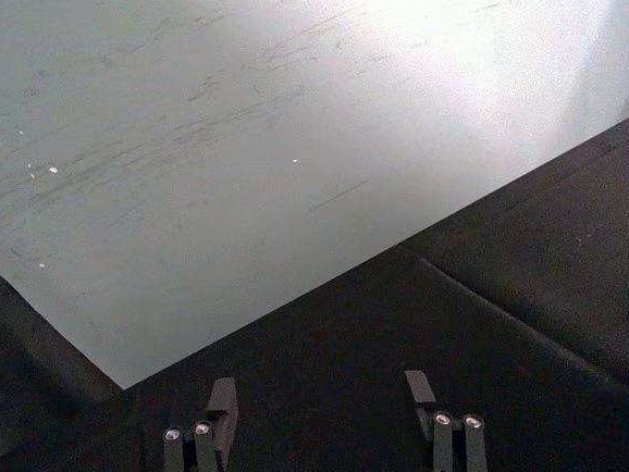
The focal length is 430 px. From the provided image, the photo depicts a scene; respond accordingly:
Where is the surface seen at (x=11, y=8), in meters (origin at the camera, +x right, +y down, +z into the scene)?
(-0.364, -0.273, 0.490)

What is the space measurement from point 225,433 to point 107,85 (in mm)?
536

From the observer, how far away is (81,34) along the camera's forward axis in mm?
523

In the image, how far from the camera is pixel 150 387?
1.293 ft

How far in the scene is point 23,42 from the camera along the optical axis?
50.5cm

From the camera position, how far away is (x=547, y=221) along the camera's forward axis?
405mm

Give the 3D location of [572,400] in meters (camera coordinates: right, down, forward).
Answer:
(0.160, 0.102, 0.271)

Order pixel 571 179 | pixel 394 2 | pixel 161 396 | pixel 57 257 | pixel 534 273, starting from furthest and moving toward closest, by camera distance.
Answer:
pixel 394 2
pixel 57 257
pixel 571 179
pixel 161 396
pixel 534 273

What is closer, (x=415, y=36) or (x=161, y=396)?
(x=161, y=396)

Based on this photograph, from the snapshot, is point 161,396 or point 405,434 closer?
point 405,434

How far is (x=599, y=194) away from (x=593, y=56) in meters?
0.581

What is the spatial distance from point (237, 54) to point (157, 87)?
12.2 centimetres

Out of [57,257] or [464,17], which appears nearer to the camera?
[57,257]

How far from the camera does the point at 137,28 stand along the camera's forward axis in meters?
0.542

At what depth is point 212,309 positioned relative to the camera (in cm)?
72.4

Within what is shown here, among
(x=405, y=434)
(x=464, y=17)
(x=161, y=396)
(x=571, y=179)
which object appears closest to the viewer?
(x=405, y=434)

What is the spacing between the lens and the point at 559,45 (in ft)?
2.588

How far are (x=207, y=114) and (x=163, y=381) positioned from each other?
37.6cm

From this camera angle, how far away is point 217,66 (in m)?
0.592

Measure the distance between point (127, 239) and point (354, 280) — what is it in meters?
0.380

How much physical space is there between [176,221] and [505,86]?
62.5 cm

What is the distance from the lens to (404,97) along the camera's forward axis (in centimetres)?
71.1

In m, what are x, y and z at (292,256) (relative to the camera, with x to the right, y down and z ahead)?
(-0.039, 0.034, 0.742)
